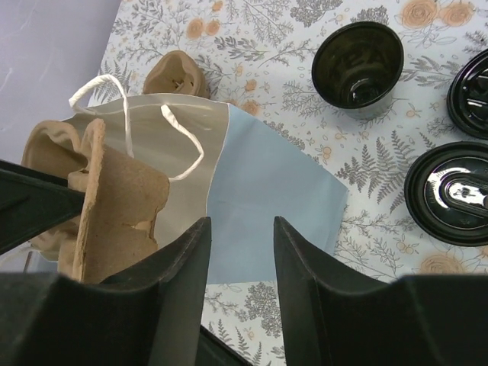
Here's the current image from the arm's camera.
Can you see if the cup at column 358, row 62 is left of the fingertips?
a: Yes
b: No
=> b
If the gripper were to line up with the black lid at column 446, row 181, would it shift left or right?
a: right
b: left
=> a
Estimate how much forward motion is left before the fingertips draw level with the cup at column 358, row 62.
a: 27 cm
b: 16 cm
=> a
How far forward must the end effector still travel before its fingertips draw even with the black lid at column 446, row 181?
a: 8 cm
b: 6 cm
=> a
